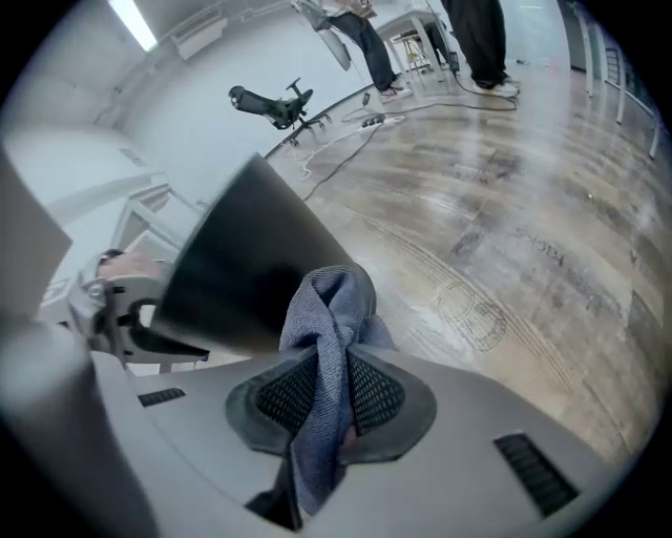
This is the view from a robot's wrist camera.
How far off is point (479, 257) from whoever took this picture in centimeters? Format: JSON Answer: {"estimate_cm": 20.3}
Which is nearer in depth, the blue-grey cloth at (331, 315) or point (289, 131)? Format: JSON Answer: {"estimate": "blue-grey cloth at (331, 315)"}
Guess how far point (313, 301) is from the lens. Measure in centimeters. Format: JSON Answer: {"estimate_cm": 10.7}
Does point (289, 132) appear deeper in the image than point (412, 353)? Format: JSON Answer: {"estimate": true}
